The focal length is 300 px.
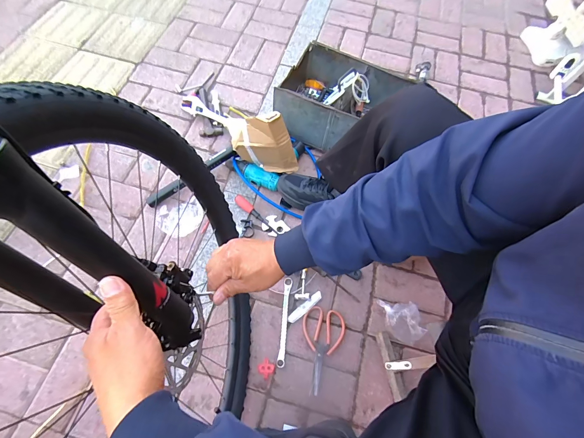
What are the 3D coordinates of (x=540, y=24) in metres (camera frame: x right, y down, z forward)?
(1.028, -0.802, 1.240)

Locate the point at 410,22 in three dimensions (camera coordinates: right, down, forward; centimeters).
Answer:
(52.1, -86.2, 131.3)

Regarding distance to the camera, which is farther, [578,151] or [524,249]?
[524,249]

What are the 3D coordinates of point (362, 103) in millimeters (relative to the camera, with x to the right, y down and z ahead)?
(239, -390, 1013)

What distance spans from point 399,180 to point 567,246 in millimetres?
168

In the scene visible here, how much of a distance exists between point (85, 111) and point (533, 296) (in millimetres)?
482

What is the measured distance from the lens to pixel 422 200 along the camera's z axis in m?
0.340

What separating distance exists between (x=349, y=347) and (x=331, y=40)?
1165mm

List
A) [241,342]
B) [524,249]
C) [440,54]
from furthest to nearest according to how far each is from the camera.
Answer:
1. [440,54]
2. [241,342]
3. [524,249]

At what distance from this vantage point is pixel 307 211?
430 mm

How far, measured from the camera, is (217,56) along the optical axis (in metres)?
1.165

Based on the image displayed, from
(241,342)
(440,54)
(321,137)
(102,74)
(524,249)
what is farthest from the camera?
(440,54)

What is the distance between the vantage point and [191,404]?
2.237 feet

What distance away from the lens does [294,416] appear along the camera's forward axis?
690 mm

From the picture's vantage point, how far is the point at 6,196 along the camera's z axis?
210 mm

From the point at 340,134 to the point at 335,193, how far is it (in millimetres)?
231

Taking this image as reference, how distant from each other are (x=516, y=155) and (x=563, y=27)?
1395 mm

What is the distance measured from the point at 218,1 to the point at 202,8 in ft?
0.260

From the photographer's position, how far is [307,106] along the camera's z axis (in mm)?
855

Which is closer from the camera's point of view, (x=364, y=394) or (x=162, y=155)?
(x=162, y=155)

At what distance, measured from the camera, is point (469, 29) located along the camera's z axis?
1291mm

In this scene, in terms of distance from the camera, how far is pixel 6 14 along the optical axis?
1.131m
